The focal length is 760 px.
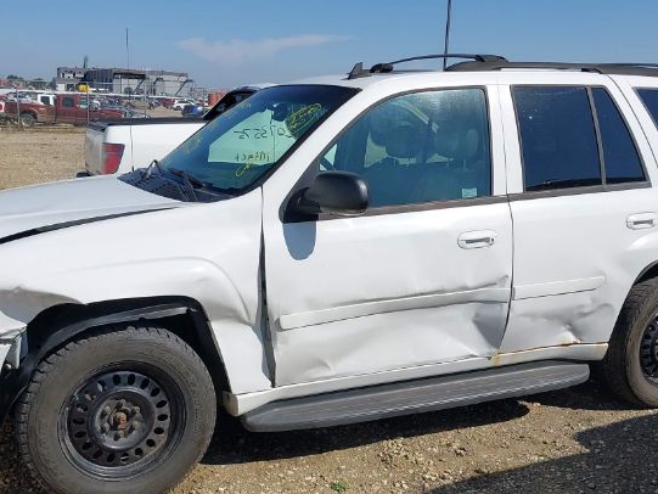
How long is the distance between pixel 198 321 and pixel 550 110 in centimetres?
222

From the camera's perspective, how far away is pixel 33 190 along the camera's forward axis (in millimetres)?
4077

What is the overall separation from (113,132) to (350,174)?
5.09m

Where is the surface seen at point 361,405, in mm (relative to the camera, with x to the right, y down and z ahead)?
(157, 758, 3614)

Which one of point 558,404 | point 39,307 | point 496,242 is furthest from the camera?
point 558,404

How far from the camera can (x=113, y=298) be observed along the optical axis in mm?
3104

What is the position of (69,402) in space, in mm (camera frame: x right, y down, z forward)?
(-1096, 656, 3185)

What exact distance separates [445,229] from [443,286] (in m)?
0.28

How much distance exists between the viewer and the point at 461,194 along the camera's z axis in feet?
12.7

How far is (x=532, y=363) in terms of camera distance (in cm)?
418

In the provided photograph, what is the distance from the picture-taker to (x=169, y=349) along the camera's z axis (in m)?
3.29

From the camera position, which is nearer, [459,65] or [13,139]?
[459,65]

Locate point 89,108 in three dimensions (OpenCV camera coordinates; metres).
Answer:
(-11.52, -6.61, 37.05)

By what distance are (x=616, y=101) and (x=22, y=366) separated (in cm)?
342

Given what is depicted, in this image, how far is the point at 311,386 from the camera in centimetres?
358

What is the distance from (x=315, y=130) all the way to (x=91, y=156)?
17.8 feet

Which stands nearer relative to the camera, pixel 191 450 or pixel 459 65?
pixel 191 450

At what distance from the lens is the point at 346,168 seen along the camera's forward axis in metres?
3.72

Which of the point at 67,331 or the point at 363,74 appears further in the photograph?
the point at 363,74

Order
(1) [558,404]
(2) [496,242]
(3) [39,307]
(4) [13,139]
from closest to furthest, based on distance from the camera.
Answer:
1. (3) [39,307]
2. (2) [496,242]
3. (1) [558,404]
4. (4) [13,139]

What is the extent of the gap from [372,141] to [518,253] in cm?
93

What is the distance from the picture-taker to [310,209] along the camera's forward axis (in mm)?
3414

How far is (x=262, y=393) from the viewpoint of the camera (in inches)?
137
